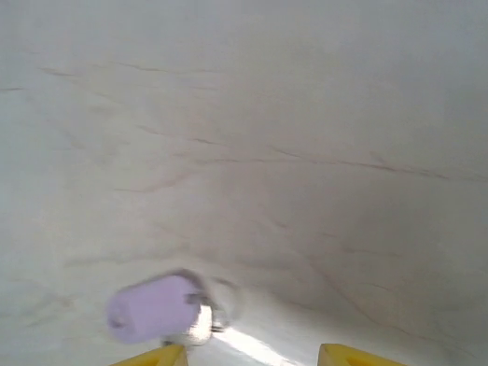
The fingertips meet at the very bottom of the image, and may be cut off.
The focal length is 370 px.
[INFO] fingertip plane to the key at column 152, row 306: 0.053 meters
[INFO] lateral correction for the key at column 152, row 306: Left
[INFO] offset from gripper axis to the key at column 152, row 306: 0.040 meters left and 0.025 meters down
